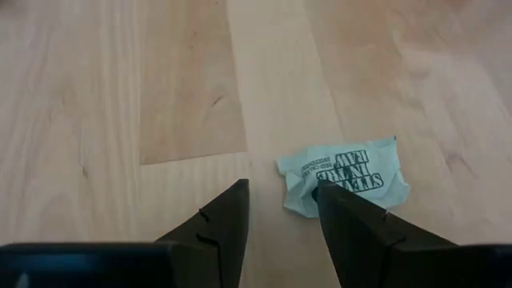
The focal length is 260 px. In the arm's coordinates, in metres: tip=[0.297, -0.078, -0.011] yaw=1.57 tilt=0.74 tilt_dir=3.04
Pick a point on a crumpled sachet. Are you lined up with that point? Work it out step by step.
Crumpled sachet: at (300, 196)
Spot straight below the gripper: (281, 190)
Gap right in the image ≈ 0.008 m
Gap up in the image ≈ -0.002 m
Image right, in the arm's axes = (cos(yaw), sin(yaw)) = (cos(1.57), sin(1.57)) = (0.001, 1.000)
Image up, in the arm's axes = (-sin(yaw), cos(yaw)) = (-1.000, 0.001)
Move = gap right * image right + gap up * image up = 0.008 * (0.001, 1.000) + (-0.002) * (-1.000, 0.001) = (0.002, 0.008) m
Target = tip + move = (0.297, -0.078) + (0.002, 0.008) = (0.299, -0.070) m
Distance to move = sqrt(0.002^2 + 0.008^2) = 0.008 m
Lined up (within 0.02 m)? 0.008 < 0.02, so yes
